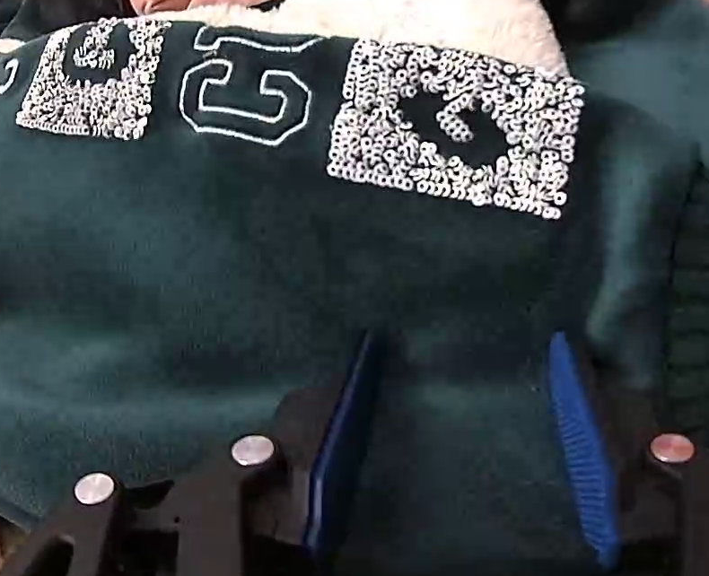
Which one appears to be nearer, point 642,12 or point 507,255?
point 507,255

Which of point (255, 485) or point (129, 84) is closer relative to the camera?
point (255, 485)

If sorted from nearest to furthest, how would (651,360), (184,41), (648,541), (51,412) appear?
(648,541), (651,360), (51,412), (184,41)

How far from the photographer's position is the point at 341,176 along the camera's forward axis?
13.5 centimetres

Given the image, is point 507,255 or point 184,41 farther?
point 184,41

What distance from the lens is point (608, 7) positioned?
153 millimetres

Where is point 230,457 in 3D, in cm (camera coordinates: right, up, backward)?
(-2.0, -2.7, -8.4)

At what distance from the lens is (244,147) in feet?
0.465

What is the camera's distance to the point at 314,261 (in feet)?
0.436

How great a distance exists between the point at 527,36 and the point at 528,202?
0.182 ft

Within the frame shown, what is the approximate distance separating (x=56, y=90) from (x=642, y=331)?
0.187m

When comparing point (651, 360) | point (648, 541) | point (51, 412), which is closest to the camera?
point (648, 541)

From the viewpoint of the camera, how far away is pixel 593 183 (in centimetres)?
11.9

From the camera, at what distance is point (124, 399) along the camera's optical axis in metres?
0.126

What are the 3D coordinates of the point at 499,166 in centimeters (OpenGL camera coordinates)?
(3.3, 2.8, -12.5)

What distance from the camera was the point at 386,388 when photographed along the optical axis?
11.9cm

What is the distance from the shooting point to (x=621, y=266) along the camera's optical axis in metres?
0.110

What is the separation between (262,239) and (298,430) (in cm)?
5.7

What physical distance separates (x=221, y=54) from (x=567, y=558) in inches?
5.95

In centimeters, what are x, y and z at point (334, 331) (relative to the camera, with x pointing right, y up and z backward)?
(-0.5, -1.0, -12.8)

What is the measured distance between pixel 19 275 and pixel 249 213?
80 millimetres

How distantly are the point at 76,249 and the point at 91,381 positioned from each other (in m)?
0.038

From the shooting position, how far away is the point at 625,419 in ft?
0.278
